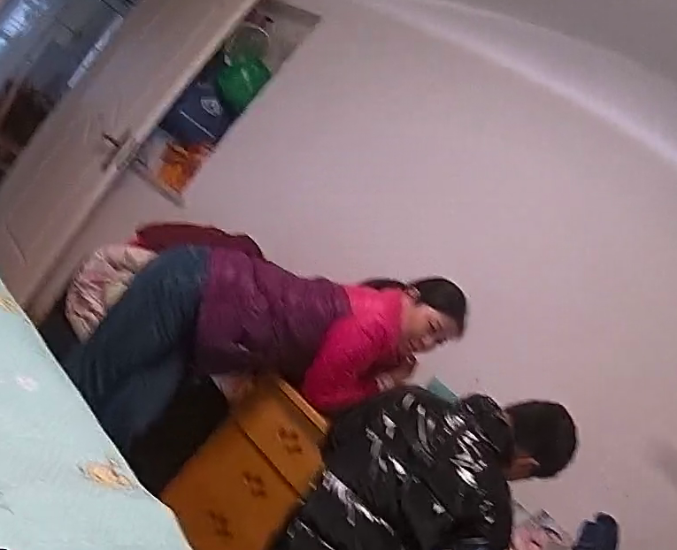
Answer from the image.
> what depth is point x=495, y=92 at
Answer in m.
Looks like 2.4 metres.
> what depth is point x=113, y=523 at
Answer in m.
Looks like 0.9 metres.
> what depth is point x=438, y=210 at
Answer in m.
Looks like 2.3 metres.
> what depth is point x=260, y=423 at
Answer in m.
Looks like 1.7 metres.
